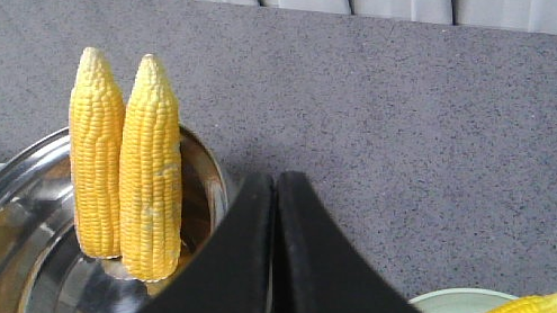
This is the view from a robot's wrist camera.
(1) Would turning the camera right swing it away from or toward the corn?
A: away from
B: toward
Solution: A: away from
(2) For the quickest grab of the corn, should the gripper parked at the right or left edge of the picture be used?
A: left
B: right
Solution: A: left
